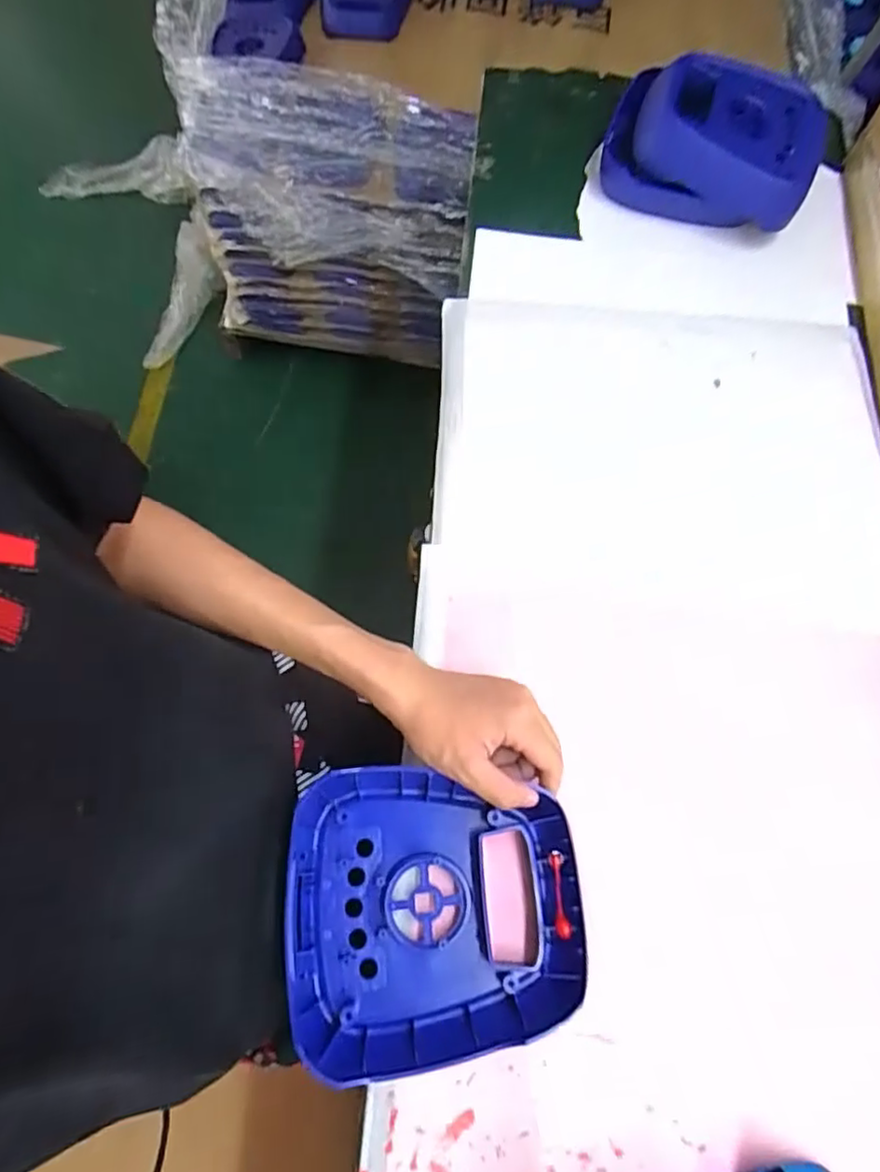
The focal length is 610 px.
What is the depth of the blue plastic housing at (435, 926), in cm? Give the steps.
Edge pixels: (417, 765), (417, 1075)
Actual size ≈ 19.8 cm
Apparent size = 1075 − 765 = 310 px
Distance from the camera = focal length × actual size ÷ apparent size = 610 × 19.8 ÷ 310 = 39.0 cm
